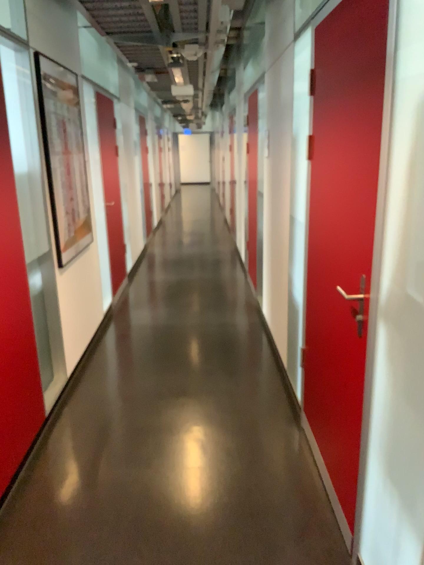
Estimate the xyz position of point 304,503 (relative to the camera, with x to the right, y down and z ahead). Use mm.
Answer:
(426, 1032, 2166)

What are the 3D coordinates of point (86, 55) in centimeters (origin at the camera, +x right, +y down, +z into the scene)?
(-104, -185, 398)

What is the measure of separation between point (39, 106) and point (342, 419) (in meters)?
2.34

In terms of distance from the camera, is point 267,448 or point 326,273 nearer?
point 326,273

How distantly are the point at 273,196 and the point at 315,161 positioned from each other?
1.15 metres

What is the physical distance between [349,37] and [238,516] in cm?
199

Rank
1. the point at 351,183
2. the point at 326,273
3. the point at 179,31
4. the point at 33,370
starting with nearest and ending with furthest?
the point at 351,183, the point at 326,273, the point at 33,370, the point at 179,31

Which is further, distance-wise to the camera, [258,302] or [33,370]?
[258,302]

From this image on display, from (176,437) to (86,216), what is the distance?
1985 mm

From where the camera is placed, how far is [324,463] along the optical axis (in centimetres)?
228

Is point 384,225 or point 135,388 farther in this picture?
point 135,388

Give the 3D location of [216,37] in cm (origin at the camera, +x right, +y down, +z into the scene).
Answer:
(4, -166, 332)

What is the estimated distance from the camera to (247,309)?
15.7 feet

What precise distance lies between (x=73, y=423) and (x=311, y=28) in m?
2.55

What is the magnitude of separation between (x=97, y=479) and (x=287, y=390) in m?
1.36

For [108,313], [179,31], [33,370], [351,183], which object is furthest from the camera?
[108,313]

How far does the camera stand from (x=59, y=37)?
3.25 metres

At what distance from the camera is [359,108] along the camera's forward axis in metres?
1.61

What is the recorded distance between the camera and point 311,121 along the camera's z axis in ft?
7.63

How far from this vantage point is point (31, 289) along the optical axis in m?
2.74

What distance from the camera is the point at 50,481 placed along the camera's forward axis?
7.69ft

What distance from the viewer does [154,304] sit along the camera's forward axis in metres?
4.99

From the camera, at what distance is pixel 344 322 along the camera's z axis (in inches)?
74.3
